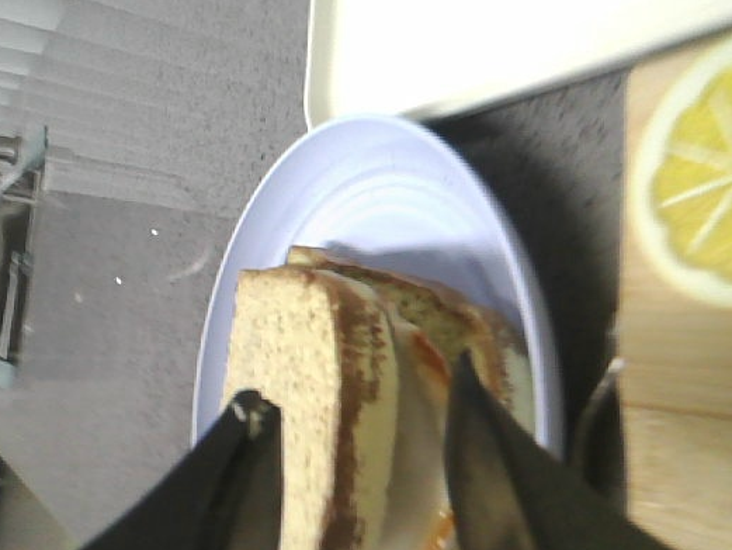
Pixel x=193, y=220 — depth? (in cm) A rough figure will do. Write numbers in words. forty-six centimetres
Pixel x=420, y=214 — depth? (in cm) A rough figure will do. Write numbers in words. twenty-six centimetres
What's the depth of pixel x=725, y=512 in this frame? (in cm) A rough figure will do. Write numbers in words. fifteen centimetres
